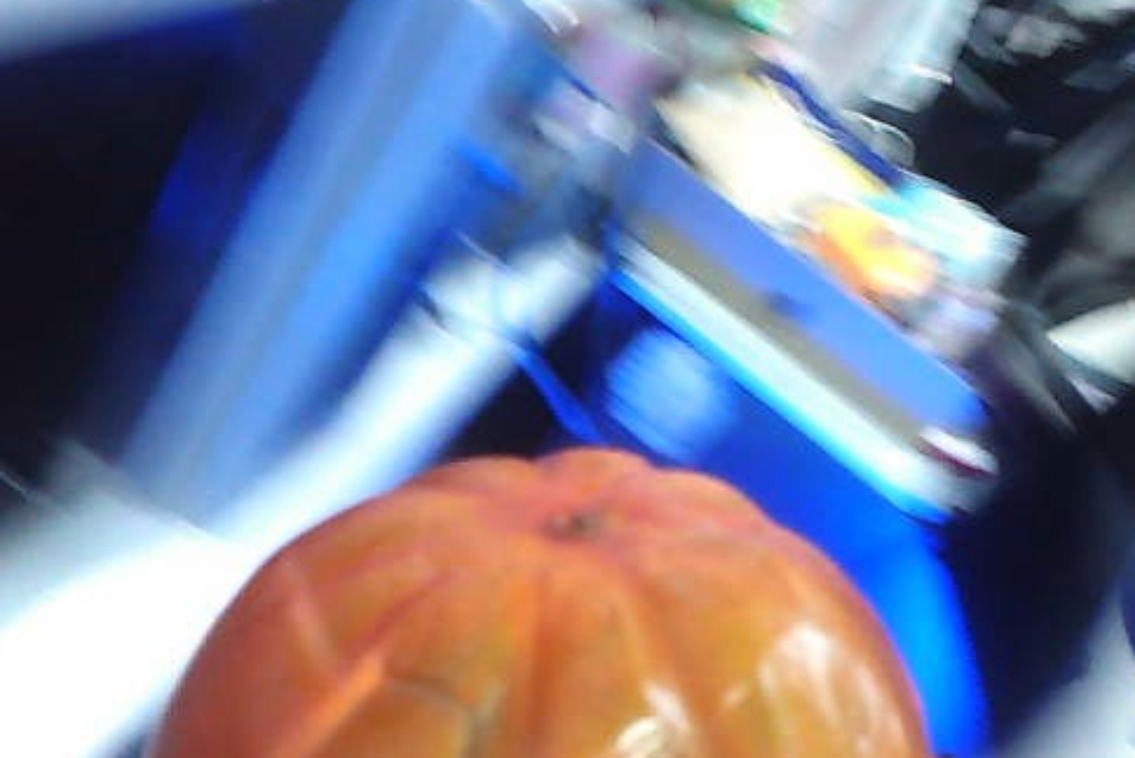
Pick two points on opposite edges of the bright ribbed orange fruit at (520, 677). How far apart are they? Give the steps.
True size ≈ 5.8 cm
Endpoints: (186, 677), (904, 677)
Apparent size = 904 - 186 = 718 px
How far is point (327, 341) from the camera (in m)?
0.340
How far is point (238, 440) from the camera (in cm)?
36.3
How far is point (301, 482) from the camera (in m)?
0.463
